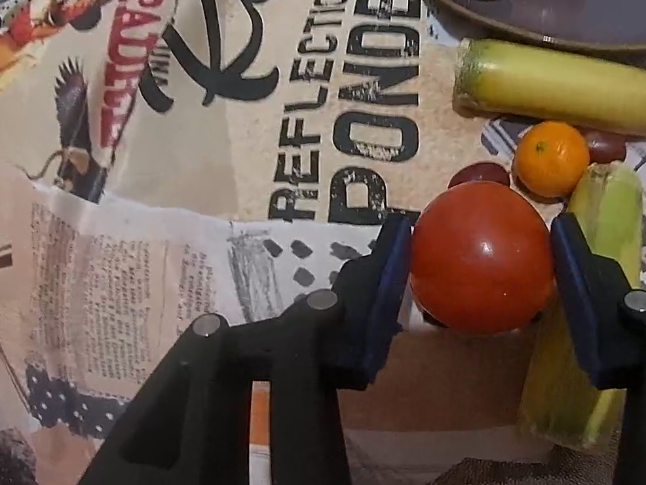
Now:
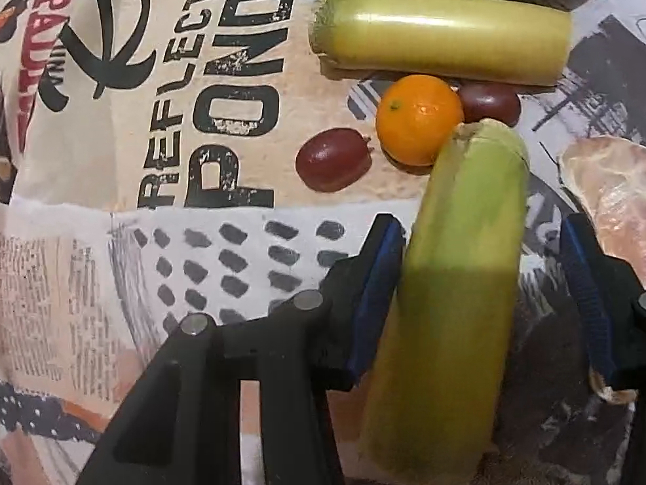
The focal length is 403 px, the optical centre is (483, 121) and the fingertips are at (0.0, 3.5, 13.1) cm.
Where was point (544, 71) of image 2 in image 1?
[645, 124]
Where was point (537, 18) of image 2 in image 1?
[642, 80]
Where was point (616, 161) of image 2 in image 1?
out of view
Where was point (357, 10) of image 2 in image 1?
[498, 59]
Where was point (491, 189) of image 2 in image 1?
[625, 218]
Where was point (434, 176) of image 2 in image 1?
[574, 206]
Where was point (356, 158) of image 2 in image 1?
[502, 188]
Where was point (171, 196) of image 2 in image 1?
[312, 211]
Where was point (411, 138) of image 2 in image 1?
[554, 175]
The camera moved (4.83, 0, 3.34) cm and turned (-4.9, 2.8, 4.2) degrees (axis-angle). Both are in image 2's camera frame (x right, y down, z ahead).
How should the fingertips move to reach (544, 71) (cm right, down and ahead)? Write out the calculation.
Same point in image 1: (645, 124)
Lens distortion: too large to triangulate
Depth by eye ≈ 17.1 cm
Right of the camera = (x − centre x) × depth / focal length = (544 − 483) × 17.1 / 403 = 2.6 cm
Down from the camera = (y − centre y) × depth / focal length = (71 − 121) × 17.1 / 403 = -2.1 cm
From the fingertips = (right, down, depth) − fingertips = (2.6, -2.1, 17.1) − (0.0, 3.5, 13.1) = (2.6, -5.6, 4.0) cm
Between the fingers? no
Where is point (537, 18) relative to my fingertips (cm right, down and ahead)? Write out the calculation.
Same point in image 1: (642, 80)
Lens distortion: too large to triangulate
Depth by eye ≈ 16.9 cm
Right of the camera = (x − centre x) × depth / focal length = (537 − 483) × 16.9 / 403 = 2.3 cm
Down from the camera = (y − centre y) × depth / focal length = (18 − 121) × 16.9 / 403 = -4.3 cm
From the fingertips = (right, down, depth) − fingertips = (2.3, -4.3, 16.9) − (0.0, 3.5, 13.1) = (2.3, -7.8, 3.8) cm
Between the fingers? no
